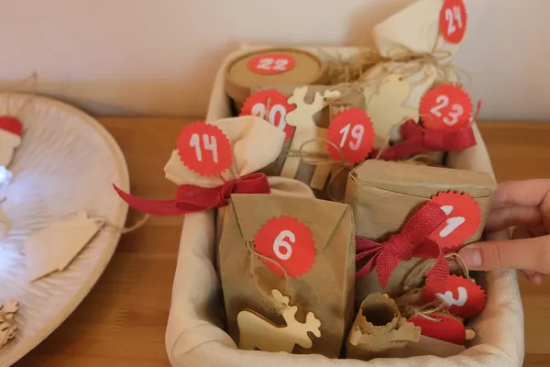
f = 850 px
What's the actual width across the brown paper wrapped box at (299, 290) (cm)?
9.3 cm
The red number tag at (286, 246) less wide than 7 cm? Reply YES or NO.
YES
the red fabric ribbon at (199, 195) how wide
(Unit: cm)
1.8 cm
